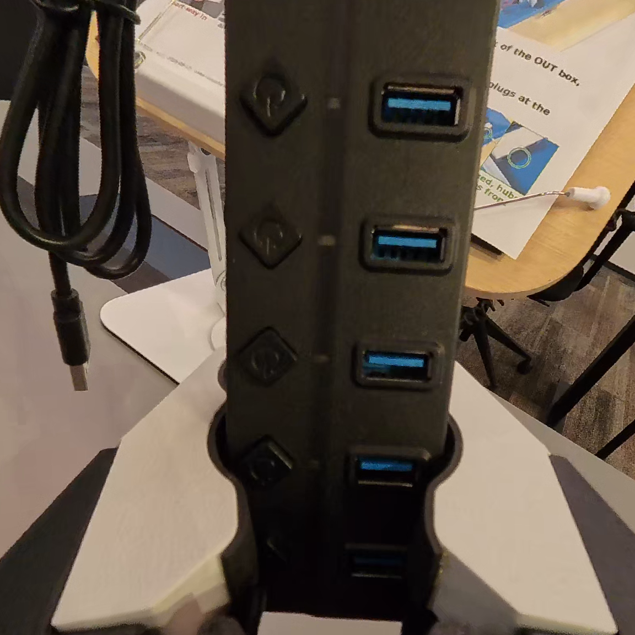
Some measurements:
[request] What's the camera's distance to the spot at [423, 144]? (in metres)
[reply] 0.081 m.
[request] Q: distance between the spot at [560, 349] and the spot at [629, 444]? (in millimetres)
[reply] 669 mm.
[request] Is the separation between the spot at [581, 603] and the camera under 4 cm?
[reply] No.
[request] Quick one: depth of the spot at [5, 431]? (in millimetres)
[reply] 261 mm.
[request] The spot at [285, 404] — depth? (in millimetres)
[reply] 87 mm.
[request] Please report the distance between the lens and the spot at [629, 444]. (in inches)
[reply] 72.4 in.
